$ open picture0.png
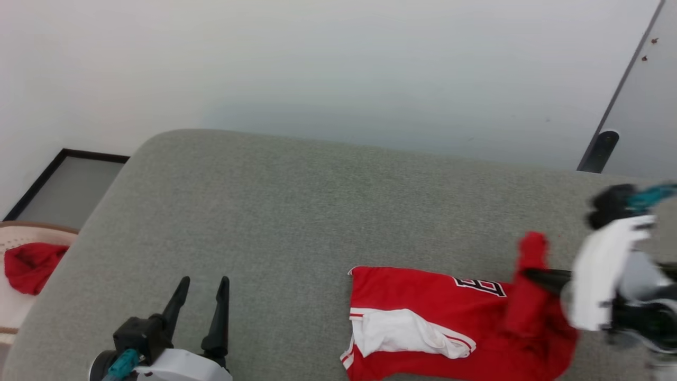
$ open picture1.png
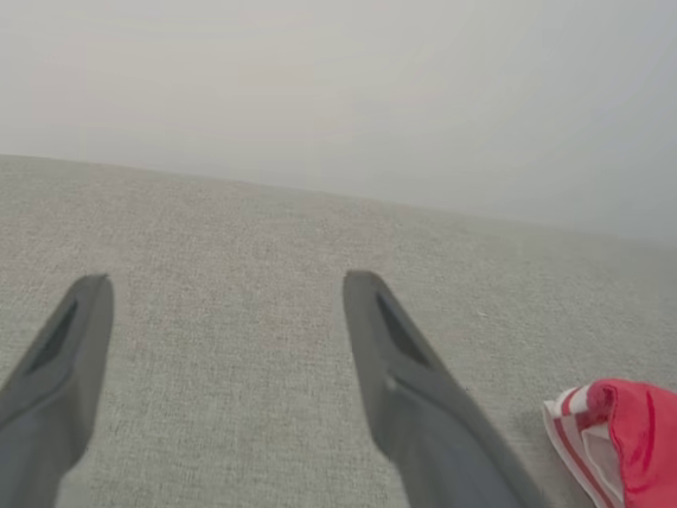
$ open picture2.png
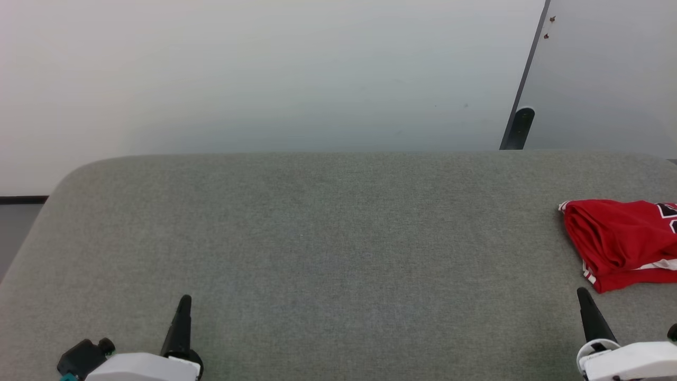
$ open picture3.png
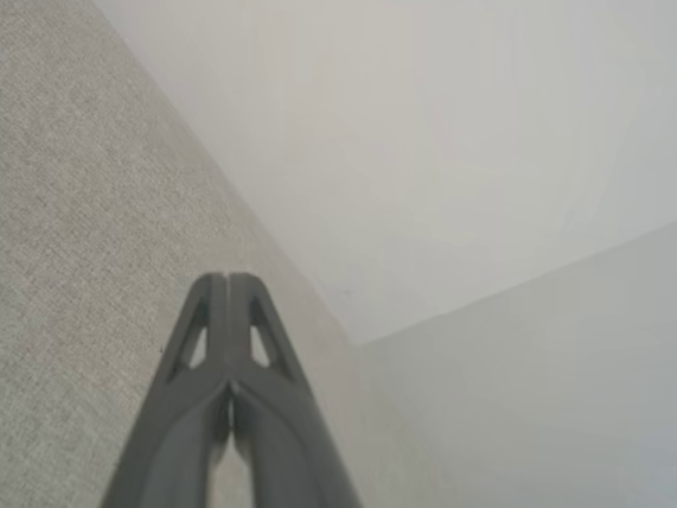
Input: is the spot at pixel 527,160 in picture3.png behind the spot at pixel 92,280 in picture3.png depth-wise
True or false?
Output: true
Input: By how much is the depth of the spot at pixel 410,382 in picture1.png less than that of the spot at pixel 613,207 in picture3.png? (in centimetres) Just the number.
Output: 64.6
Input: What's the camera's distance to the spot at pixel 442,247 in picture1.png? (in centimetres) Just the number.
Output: 42.1
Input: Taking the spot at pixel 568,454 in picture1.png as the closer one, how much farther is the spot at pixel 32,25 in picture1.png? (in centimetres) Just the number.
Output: 32.7
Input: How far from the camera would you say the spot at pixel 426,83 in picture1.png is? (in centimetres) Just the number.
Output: 67.1
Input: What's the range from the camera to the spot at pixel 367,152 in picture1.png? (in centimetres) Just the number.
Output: 71.2
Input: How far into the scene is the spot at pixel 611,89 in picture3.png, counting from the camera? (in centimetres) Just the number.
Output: 63.2
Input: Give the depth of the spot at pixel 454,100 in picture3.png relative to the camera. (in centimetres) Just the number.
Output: 63.5
